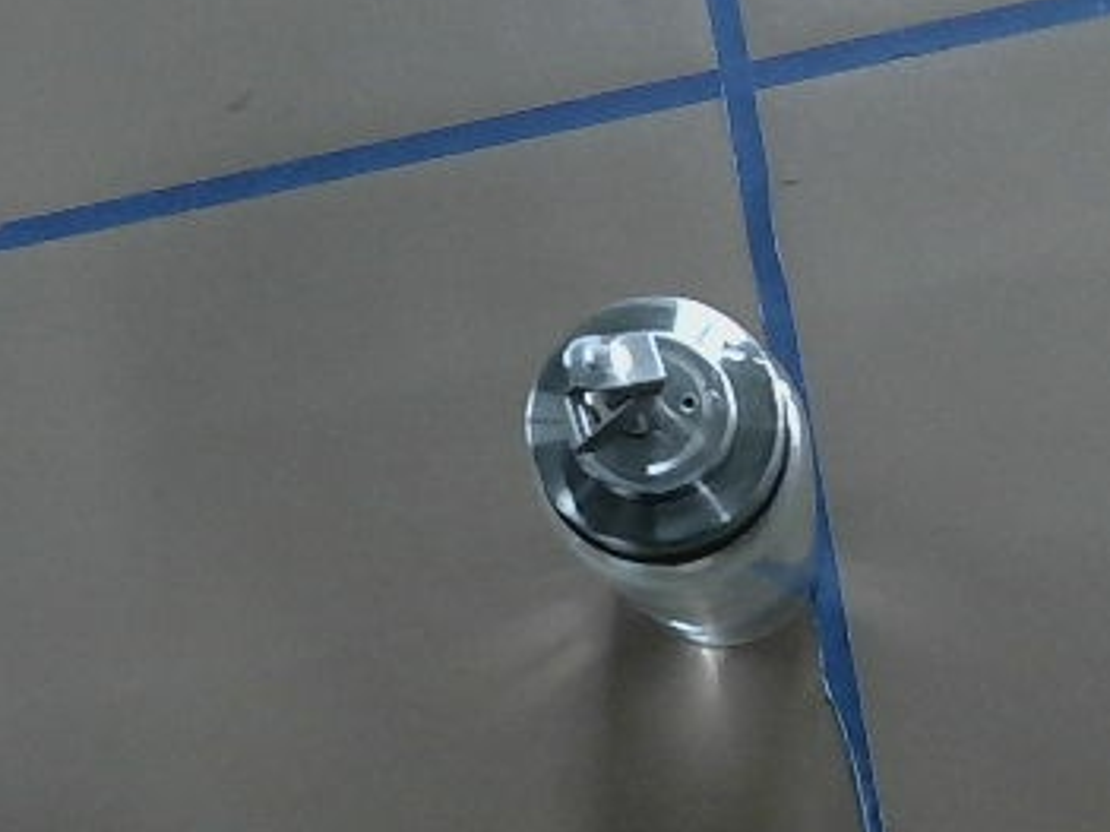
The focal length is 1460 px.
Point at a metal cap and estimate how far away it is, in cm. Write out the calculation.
Location: (653, 425)
Opposite edges: (656, 298), (656, 561)
Span in the image = 561 - 298 = 263 px
True span ~ 5.4 cm
Depth = focal length * true span / span in the image = 1460 * 5.4 / 263 = 30.0 cm
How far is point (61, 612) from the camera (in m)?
0.48
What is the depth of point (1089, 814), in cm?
41.9
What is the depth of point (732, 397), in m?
0.28
